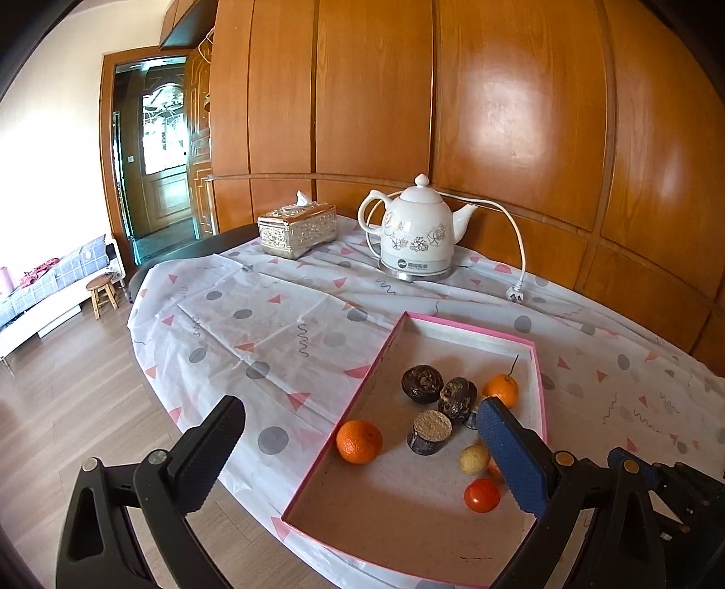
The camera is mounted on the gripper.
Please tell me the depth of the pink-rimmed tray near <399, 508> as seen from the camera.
approximately 17.9 cm
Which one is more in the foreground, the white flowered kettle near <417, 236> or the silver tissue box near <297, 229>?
the white flowered kettle
